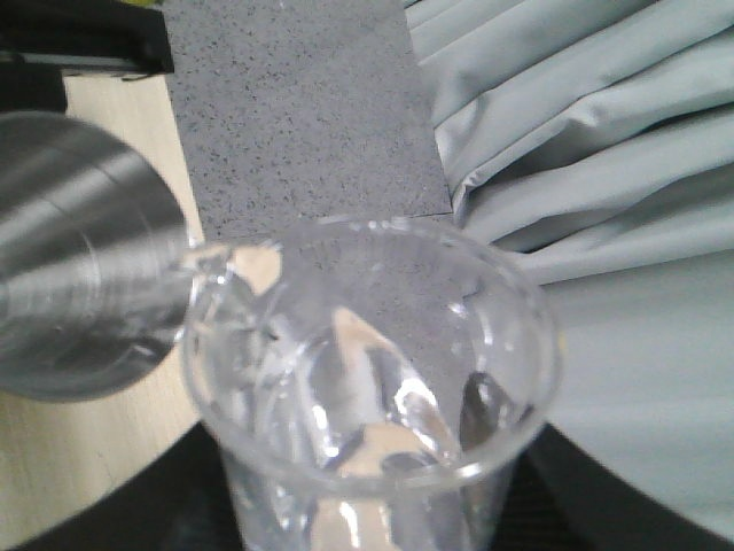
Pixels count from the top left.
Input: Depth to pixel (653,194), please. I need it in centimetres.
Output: about 44.9cm
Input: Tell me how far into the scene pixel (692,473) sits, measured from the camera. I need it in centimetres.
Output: about 46.4cm
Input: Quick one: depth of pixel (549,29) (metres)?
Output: about 0.476m
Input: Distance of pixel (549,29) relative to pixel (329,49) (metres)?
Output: about 0.194m
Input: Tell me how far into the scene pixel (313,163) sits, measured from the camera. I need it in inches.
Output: about 14.7in
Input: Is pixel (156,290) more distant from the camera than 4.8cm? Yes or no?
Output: yes
